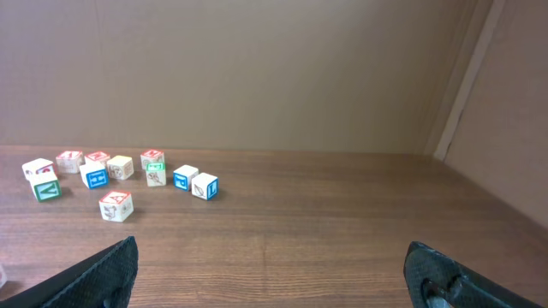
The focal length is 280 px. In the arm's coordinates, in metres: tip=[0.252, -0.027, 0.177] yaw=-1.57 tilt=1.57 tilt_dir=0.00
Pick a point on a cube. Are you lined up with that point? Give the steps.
Cube: pixel (115, 204)
Where the gripper would land if lowered straight down: below the image
Offset right in the image: about -0.198 m
Offset up in the image: about 0.235 m
Image right, in the arm's axes = (cos(yaw), sin(yaw)) = (cos(-1.57), sin(-1.57)) = (0.001, -1.000)
Image up, in the arm's axes = (-sin(yaw), cos(yaw)) = (1.000, 0.001)
Move = offset right * image right + offset up * image up = -0.198 * (0.001, -1.000) + 0.235 * (1.000, 0.001) = (0.235, 0.198) m
Target = tip + move = (0.252, -0.027) + (0.235, 0.198) = (0.487, 0.171) m
Length of the move = sqrt(0.235^2 + 0.198^2) = 0.307 m
Lined up (within 0.02 m)? 0.307 >= 0.02, so no
